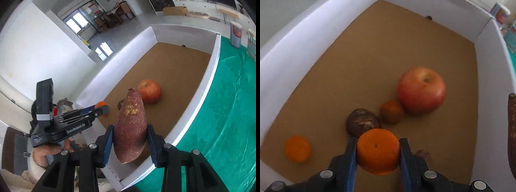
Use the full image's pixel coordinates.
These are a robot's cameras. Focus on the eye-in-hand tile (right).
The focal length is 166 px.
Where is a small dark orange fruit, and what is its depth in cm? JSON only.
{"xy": [392, 111], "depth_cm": 20.8}
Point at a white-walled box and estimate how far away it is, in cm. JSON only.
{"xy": [272, 83], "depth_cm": 16.5}
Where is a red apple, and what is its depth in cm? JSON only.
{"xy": [421, 90], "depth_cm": 19.7}
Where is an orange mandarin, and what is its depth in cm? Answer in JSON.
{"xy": [378, 157], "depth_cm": 9.7}
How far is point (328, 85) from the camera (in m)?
0.228
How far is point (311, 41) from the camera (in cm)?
20.9
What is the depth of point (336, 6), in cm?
22.5
